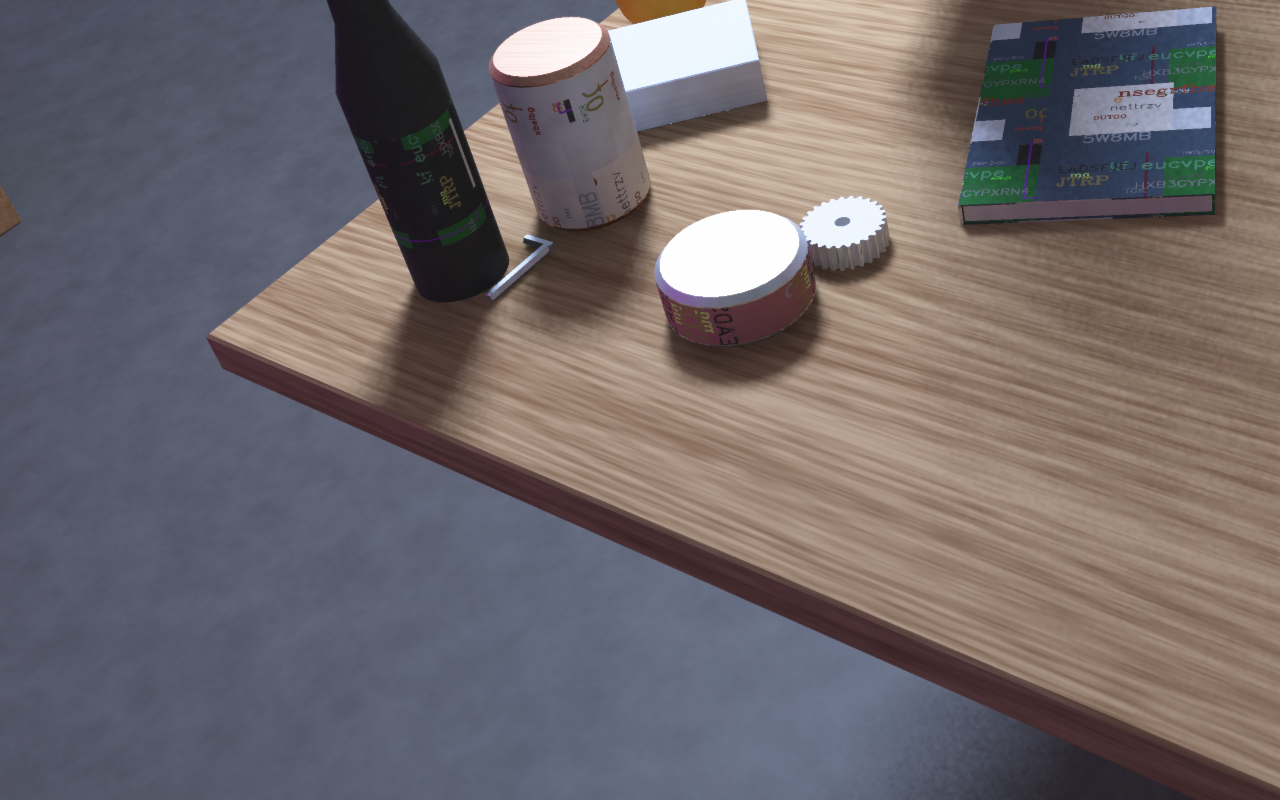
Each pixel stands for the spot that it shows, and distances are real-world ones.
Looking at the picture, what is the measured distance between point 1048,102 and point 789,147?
15.9 cm

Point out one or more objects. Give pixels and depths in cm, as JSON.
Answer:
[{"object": "box", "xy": [689, 64], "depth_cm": 103.7}, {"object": "can", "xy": [735, 278], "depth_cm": 84.4}]

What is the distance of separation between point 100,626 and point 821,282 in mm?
1281

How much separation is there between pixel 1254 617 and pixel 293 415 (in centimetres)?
161.5

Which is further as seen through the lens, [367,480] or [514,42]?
[367,480]

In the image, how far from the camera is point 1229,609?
0.652m

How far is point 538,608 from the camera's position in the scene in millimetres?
1727

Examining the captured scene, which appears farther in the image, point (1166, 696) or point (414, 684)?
point (414, 684)

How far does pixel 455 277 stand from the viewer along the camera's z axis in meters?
0.942

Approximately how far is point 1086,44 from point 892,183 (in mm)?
158

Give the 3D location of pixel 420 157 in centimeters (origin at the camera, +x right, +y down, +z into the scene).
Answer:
(-12.3, -13.6, 89.0)

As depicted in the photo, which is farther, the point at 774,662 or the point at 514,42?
the point at 774,662

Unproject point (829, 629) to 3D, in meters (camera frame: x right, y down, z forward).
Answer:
(0.086, 0.104, 0.723)

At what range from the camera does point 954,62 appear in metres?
1.021

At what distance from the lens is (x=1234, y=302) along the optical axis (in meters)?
0.789

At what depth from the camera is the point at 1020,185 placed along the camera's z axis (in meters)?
0.882

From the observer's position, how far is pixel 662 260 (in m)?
0.872

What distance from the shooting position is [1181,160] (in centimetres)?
86.4
